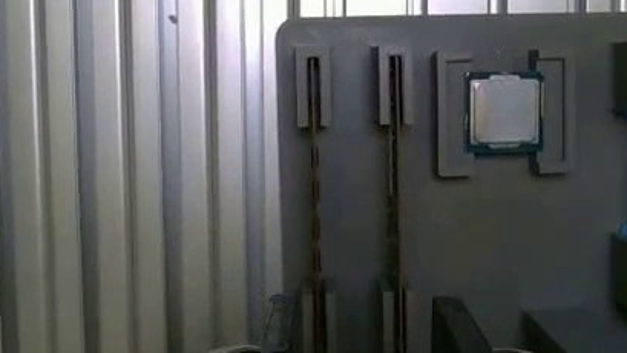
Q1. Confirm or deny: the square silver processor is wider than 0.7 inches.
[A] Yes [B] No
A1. A

